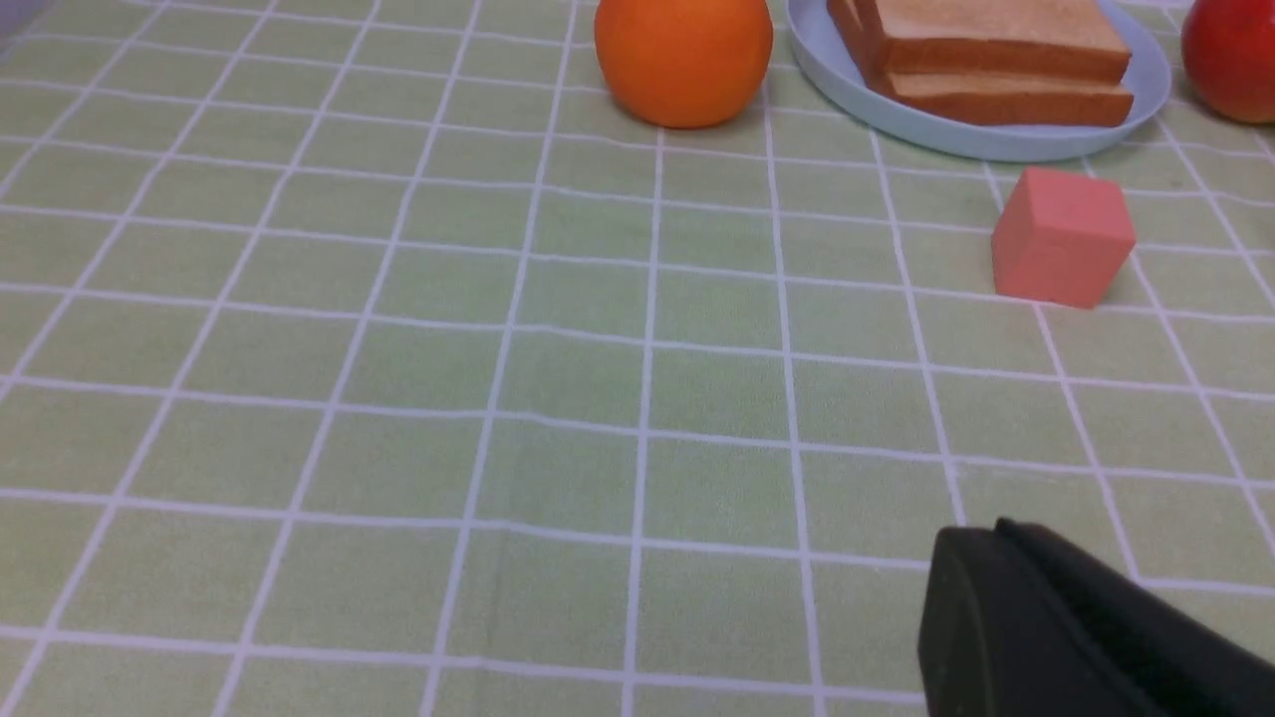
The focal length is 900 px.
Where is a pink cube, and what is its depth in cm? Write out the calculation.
Pixel: (1063, 237)
Edges: (995, 227), (1131, 249)
Apparent size = sqrt((1131 - 995)**2 + (249 - 227)**2) = 138 px
True size ~ 4.8 cm
Depth = focal length * true size / apparent size = 900 * 4.8 / 138 = 31.3 cm
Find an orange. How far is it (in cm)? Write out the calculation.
Pixel: (683, 58)
Edges: (599, 64), (768, 64)
Apparent size = 768 - 599 = 169 px
True size ~ 7.1 cm
Depth = focal length * true size / apparent size = 900 * 7.1 / 169 = 37.8 cm
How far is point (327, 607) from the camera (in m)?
0.233
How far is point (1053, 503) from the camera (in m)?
0.277
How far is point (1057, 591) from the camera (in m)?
0.095
